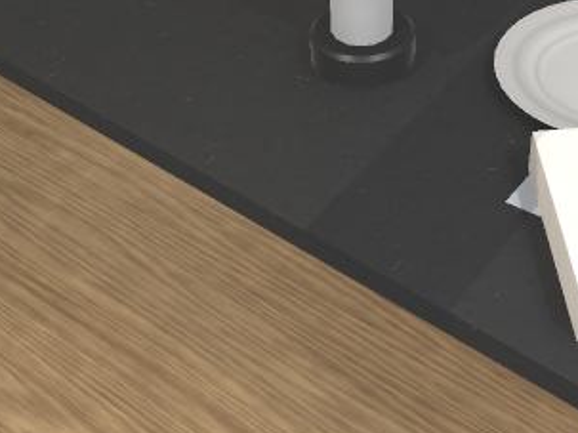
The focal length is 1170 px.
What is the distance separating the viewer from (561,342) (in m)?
0.86

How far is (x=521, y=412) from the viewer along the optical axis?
183.3 cm

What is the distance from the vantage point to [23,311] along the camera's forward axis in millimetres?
2070

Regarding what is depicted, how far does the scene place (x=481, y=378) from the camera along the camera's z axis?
1.89 meters

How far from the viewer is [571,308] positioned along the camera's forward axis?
869 mm

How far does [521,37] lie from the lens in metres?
1.13

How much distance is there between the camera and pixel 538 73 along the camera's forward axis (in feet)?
3.59
